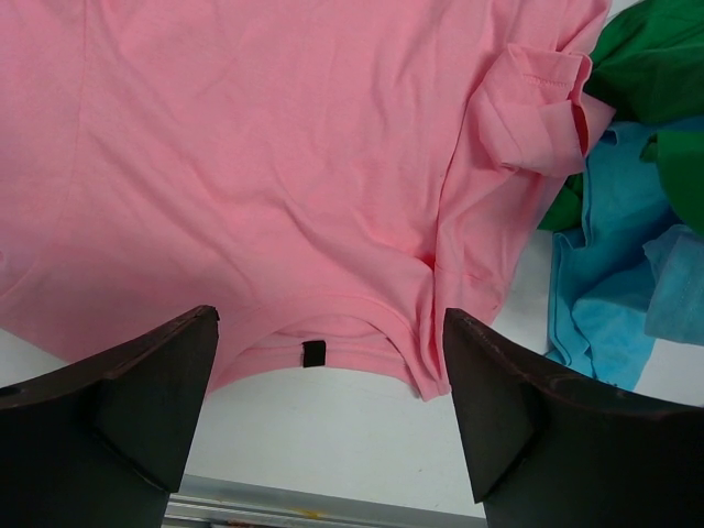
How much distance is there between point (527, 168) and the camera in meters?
0.289

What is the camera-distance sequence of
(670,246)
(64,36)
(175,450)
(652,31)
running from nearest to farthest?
(175,450) → (64,36) → (670,246) → (652,31)

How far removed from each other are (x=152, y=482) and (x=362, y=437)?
261mm

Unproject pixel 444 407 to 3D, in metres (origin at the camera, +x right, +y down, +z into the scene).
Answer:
(0.086, 0.118, 0.365)

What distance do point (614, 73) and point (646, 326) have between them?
0.566 feet

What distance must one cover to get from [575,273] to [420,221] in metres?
0.166

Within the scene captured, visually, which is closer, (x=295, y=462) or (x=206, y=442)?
(x=206, y=442)

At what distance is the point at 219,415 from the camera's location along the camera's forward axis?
29.6 cm

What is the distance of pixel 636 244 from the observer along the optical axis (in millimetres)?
376

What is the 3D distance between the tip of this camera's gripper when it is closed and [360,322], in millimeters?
167

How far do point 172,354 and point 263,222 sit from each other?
0.538 ft

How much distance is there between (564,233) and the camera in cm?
35.3

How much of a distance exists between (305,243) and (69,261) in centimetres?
13.6

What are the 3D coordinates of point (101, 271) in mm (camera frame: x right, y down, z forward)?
(-140, 2, 247)

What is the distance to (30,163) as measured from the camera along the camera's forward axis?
0.224 m

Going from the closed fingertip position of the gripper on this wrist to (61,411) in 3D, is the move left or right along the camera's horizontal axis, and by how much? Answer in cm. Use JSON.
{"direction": "left", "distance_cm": 4.1}

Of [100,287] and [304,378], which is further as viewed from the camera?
[304,378]

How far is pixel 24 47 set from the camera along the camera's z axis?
0.699 ft

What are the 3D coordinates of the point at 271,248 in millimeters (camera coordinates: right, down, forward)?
(-46, -13, 275)

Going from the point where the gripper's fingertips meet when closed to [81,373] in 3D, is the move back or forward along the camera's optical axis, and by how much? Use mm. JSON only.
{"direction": "back", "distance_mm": 62}

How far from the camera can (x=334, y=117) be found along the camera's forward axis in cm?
27.2

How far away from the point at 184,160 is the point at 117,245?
0.062 meters

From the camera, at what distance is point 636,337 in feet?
1.340

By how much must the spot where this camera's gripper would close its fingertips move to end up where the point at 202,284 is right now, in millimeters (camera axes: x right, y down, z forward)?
(-81, -7, 116)

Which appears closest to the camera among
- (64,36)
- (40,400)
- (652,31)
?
(40,400)

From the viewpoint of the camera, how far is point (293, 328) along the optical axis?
0.294 m

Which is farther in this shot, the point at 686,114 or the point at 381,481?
the point at 381,481
